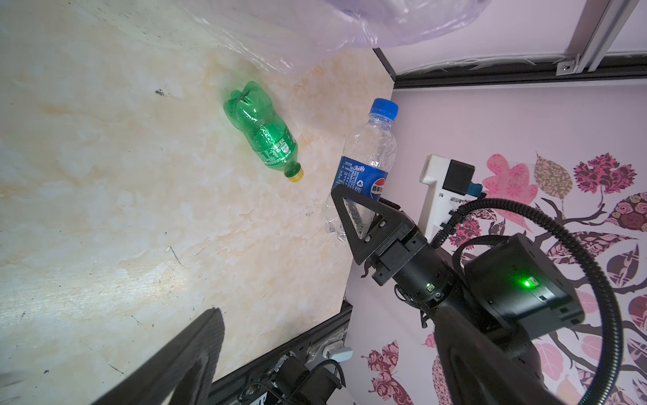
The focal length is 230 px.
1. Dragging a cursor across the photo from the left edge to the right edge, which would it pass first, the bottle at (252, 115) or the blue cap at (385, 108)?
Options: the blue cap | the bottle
the bottle
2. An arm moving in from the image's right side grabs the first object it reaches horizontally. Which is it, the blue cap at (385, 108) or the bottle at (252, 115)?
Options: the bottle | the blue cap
the blue cap
